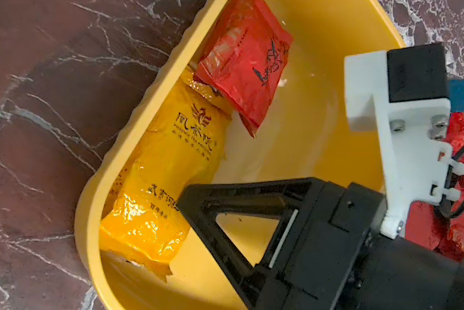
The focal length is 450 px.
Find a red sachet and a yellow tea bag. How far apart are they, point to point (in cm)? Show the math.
Red sachet: at (247, 56), depth ≈ 28.2 cm
Yellow tea bag: at (176, 157), depth ≈ 25.7 cm
Gap across the image ≈ 7.5 cm
Depth gap = 28.2 − 25.7 = 2.5 cm
Straight-line distance = √(gap across the image² + depth gap²) = √(7.5² + 2.5²) = 7.9 cm
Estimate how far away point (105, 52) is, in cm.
27.4
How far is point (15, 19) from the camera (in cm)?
24.9
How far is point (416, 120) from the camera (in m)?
0.213
